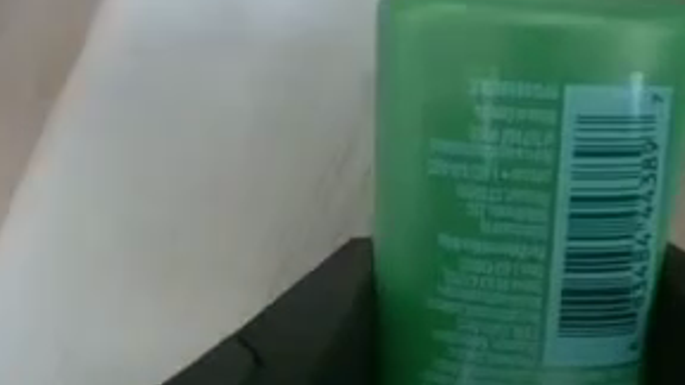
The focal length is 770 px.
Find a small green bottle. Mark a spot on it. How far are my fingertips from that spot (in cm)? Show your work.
Where the fingertips would meet: at (504, 251), depth ≈ 11.0 cm
Small green bottle: at (536, 205), depth ≈ 8.4 cm
Forward = object depth - fingertip depth = 8.4 - 11.0 = -2.6 cm
Right of the fingertips ≈ 0.1 cm
Down from the fingertips ≈ -0.9 cm
Total distance = √(forward² + right² + down²) = √((-2.6)² + 0.1² + (-0.9)²) = 2.8 cm
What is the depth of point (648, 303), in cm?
8.5
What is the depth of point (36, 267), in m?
0.13
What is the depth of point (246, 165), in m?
0.13
